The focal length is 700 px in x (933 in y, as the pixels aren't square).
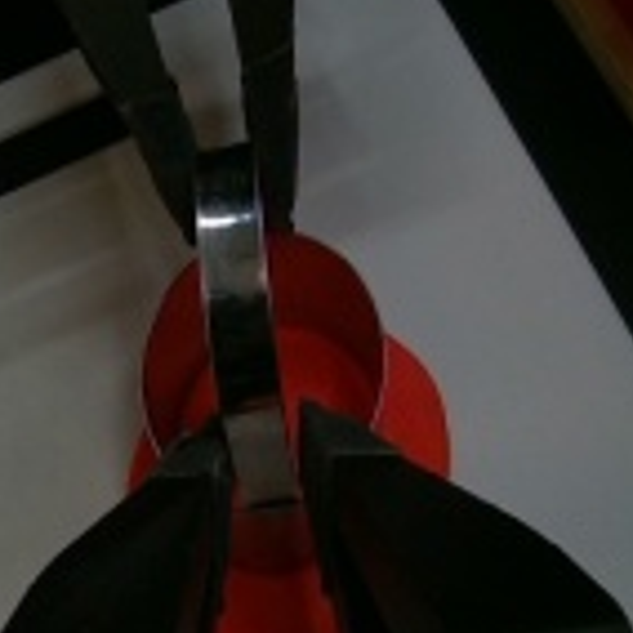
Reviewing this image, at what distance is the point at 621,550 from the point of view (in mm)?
187

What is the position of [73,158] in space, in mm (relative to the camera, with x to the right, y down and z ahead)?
(-91, -44, 254)

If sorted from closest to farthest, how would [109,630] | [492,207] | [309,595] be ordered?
[109,630] < [309,595] < [492,207]

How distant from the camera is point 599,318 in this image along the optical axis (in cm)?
21.7

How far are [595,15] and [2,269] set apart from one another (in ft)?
0.701

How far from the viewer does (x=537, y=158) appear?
0.245m

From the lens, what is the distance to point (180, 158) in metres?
0.164

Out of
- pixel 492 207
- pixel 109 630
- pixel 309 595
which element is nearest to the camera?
pixel 109 630

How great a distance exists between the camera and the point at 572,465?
0.197 meters

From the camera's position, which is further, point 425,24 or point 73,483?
point 425,24

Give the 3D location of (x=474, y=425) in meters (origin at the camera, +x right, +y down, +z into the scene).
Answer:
(0.044, 0.023, 0.203)

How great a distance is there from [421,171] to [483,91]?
3.6 centimetres

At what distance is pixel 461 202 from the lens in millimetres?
238

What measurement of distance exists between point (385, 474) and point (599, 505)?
10.4 cm

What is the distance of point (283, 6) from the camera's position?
0.165 metres

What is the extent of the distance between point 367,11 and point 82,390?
15.6 centimetres

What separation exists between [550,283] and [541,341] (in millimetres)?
16

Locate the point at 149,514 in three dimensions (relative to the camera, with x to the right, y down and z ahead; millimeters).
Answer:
(-24, 22, 99)

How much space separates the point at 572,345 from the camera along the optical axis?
0.213 metres

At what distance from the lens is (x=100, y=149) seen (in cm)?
25.5

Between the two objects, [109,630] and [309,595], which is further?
[309,595]

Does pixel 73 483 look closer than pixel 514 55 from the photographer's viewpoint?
Yes

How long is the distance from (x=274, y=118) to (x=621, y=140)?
0.440 ft
